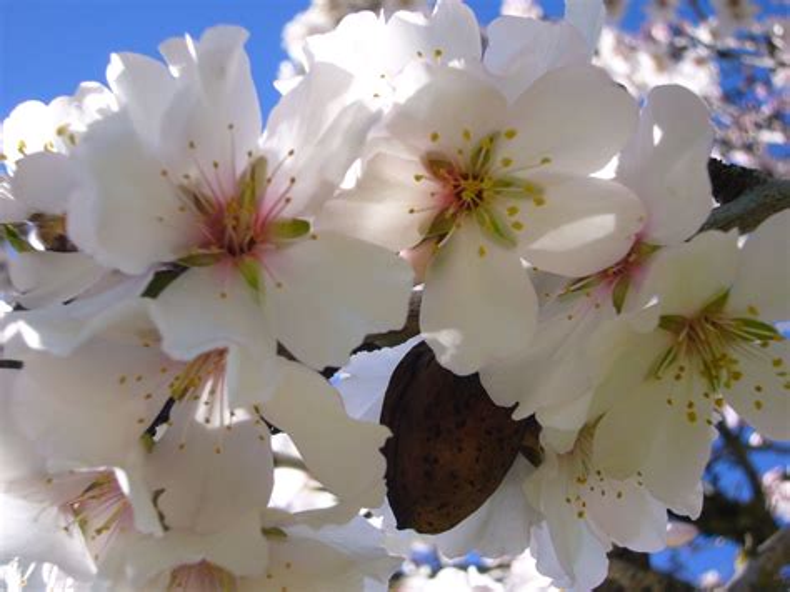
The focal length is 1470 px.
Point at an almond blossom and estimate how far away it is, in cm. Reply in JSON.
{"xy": [234, 207], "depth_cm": 21.4}
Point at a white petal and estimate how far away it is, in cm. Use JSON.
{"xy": [87, 401], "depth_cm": 20.5}
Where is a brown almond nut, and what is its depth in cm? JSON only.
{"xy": [445, 444], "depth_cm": 22.2}
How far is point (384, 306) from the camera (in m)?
0.20
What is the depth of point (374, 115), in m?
0.20
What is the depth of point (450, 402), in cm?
22.2
